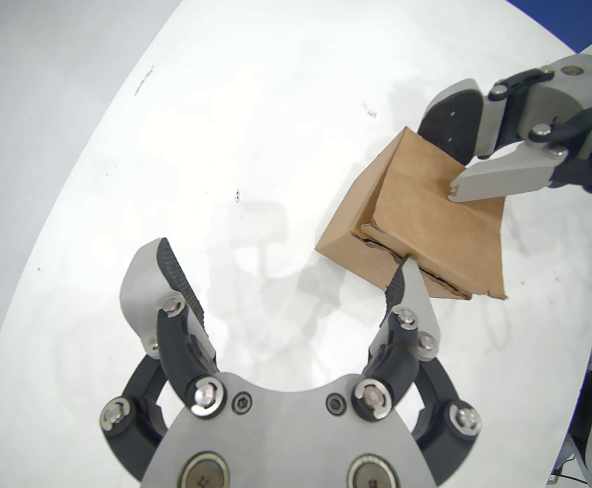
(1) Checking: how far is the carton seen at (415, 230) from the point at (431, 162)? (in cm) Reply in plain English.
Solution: 5.0 cm
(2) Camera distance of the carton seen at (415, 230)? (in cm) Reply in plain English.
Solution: I'd say 11.2 cm.
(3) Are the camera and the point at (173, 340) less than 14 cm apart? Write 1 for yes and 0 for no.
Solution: 1
